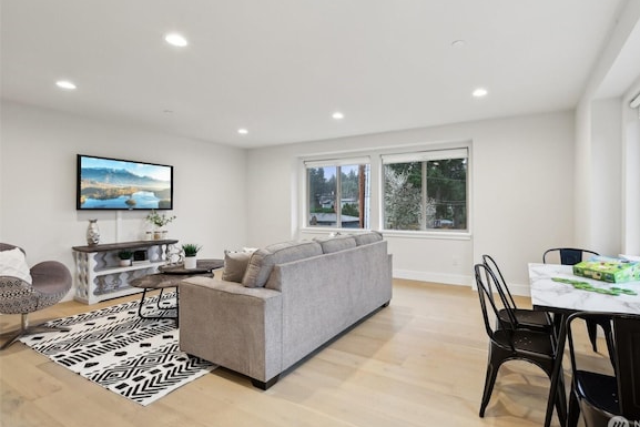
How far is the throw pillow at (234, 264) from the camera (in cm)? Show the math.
Edge pixels: (236, 250), (236, 282)
Physical size ≈ 24.6 cm
Apparent size = 282 - 250 = 32 px
Focal length ≈ 320 px
Depth = focal length · physical size / apparent size = 320 · 24.6 / 32 = 246.0 cm
